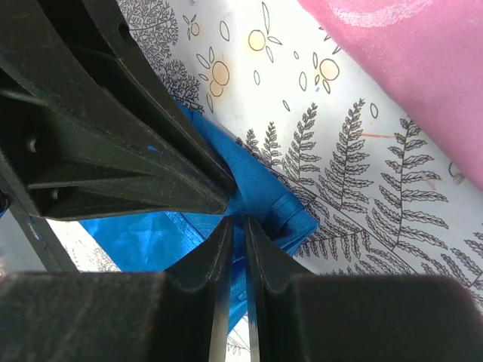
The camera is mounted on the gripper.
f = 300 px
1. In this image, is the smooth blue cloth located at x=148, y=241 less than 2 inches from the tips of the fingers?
no
